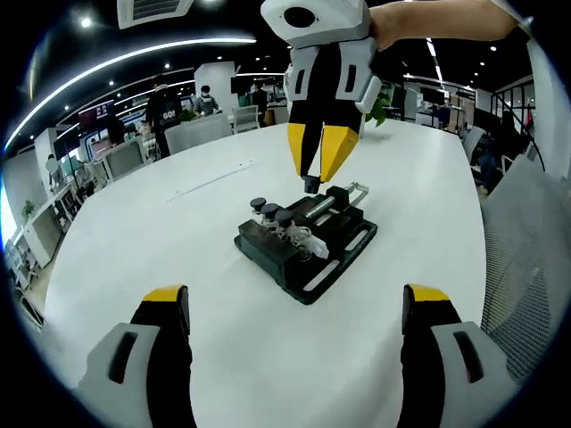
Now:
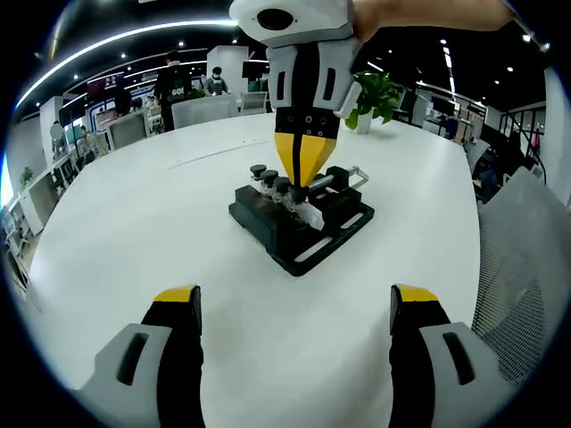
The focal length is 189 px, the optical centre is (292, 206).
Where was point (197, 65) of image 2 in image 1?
[185, 85]
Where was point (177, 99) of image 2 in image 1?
[169, 122]
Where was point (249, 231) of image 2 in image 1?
[256, 263]
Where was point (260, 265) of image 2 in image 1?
[271, 296]
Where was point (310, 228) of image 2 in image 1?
[315, 257]
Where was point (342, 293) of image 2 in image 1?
[351, 315]
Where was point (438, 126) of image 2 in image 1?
[430, 116]
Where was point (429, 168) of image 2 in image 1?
[427, 167]
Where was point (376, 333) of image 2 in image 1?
[384, 348]
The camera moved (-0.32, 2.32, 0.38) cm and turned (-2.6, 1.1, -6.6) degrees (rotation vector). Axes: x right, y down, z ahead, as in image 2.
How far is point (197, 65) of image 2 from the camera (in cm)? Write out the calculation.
Match in image 1: (185, 85)
Lens distortion: too large to triangulate
Depth by eye ≈ 386.8 cm
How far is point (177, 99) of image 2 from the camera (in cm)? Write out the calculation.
Match in image 1: (169, 122)
Lens distortion: too large to triangulate
Depth by eye ≈ 162.7 cm
